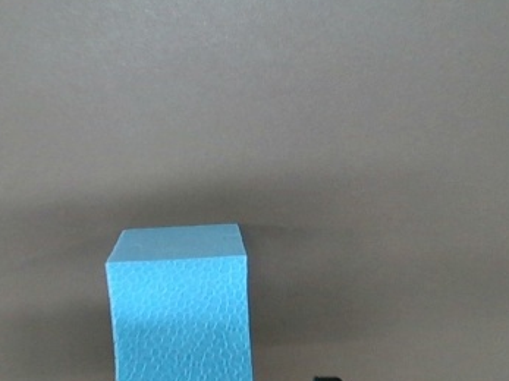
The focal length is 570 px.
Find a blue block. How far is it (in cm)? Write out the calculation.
Location: (179, 299)
Endpoints: (112, 312), (247, 306)
Span in pixels = sqrt((247 - 112)**2 + (312 - 306)**2) = 135 px
Real span ~ 5.0 cm
Depth = focal length * real span / span in pixels = 570 * 5.0 / 135 = 21.1 cm
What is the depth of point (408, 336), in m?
0.295
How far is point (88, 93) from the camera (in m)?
0.278
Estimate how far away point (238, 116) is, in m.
0.279
